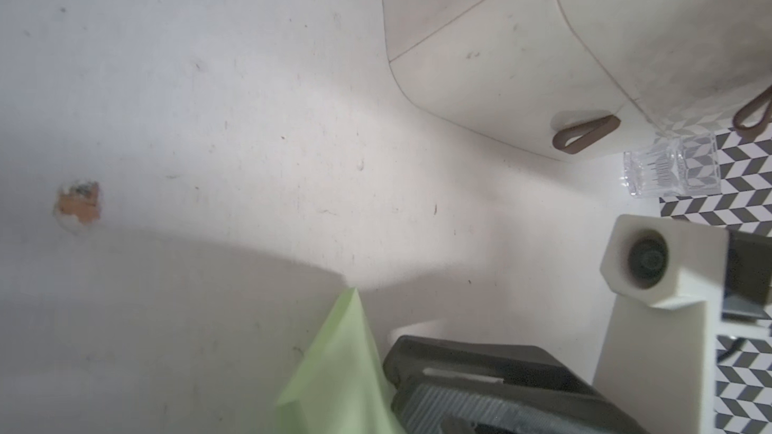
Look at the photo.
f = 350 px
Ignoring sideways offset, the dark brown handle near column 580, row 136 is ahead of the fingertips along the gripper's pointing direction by 16 cm.
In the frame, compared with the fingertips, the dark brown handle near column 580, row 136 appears higher.
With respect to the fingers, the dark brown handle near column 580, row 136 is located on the right.
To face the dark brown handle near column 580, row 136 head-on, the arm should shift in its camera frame up.
